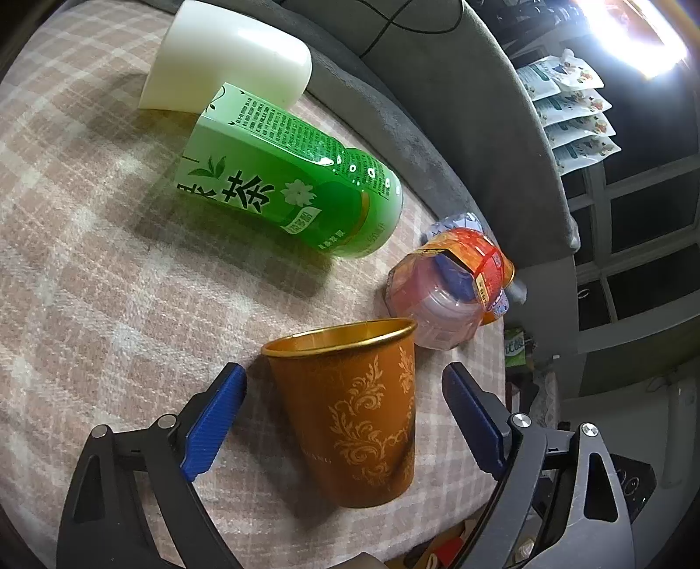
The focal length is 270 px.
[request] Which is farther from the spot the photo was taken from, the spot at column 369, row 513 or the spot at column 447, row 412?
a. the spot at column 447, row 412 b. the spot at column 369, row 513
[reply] a
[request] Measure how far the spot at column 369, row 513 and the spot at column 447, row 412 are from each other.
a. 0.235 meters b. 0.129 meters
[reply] b
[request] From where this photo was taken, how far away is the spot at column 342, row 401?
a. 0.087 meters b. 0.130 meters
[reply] a
